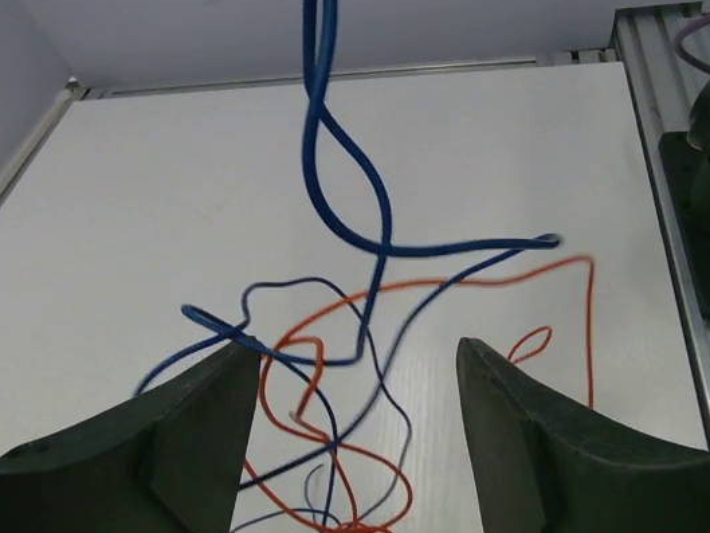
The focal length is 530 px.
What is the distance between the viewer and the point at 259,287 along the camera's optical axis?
1.563 feet

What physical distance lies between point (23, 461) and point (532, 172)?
0.492 metres

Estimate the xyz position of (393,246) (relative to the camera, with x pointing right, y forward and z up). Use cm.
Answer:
(3.5, 47.2, 1.8)

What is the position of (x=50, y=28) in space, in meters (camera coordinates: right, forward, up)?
(-0.409, 0.733, 0.319)

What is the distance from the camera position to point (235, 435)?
0.121m

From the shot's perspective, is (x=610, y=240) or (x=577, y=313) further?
(x=610, y=240)

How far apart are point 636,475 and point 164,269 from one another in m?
0.516

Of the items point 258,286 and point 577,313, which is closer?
point 577,313

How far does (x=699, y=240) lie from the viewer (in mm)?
402

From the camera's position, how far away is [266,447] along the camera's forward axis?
0.384 meters

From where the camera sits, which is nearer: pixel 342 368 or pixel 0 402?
pixel 342 368

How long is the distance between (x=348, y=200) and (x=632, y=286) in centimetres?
26.7

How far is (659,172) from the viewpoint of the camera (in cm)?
46.2

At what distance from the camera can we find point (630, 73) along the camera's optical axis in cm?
55.1

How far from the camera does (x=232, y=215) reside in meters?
0.542

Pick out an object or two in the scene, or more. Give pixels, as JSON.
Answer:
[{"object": "blue cable", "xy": [325, 161]}]

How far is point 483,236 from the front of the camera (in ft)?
1.513

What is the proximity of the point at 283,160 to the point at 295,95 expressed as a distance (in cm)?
11.6
